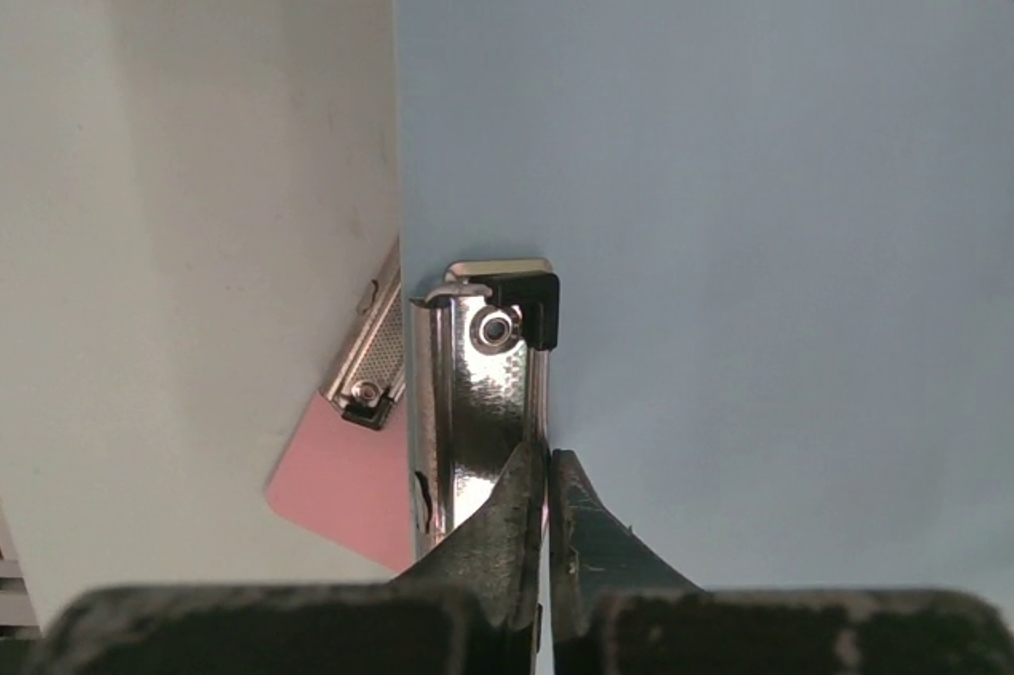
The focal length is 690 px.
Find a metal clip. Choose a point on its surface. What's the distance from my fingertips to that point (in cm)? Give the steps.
Where the fingertips would meet: pixel (550, 461), depth ≈ 14.9 cm
Metal clip: pixel (486, 319), depth ≈ 13.9 cm
Forward = object depth - fingertip depth = 13.9 - 14.9 = -1.0 cm
Right of the fingertips ≈ -1.3 cm
Down from the fingertips ≈ -3.0 cm
Total distance = sqrt(forward^2 + right^2 + down^2) = sqrt((-1.0)^2 + (-1.3)^2 + (-3.0)^2) = 3.4 cm
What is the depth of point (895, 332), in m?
0.239
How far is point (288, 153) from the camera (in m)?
0.244
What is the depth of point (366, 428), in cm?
28.1
